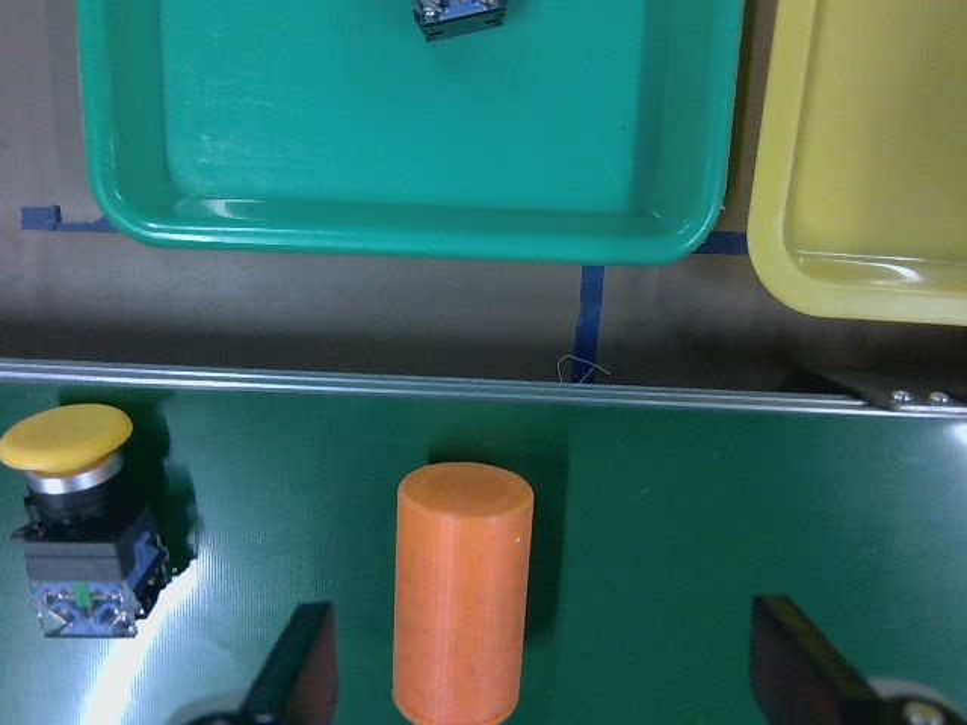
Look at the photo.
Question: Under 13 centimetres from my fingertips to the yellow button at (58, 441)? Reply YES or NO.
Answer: NO.

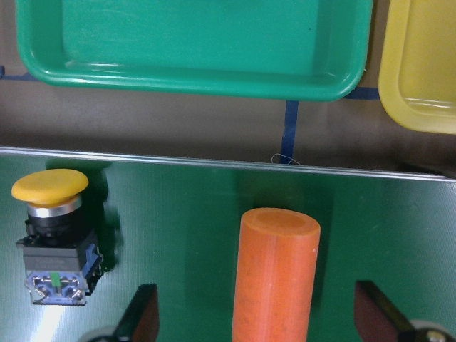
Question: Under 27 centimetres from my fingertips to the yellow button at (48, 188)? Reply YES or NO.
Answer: YES.

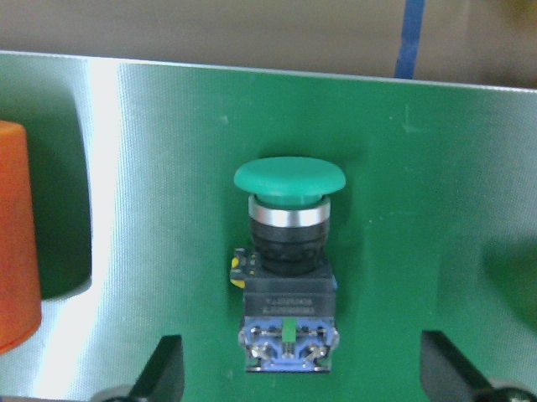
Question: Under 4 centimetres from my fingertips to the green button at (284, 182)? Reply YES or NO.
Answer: NO.

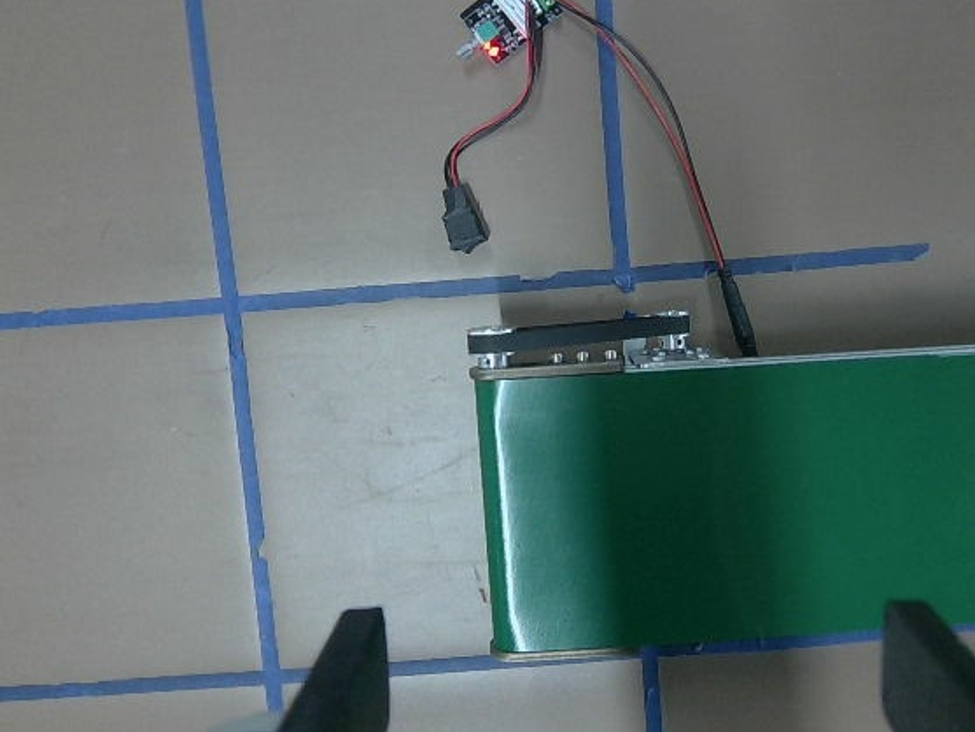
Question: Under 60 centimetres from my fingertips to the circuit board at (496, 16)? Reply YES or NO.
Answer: YES.

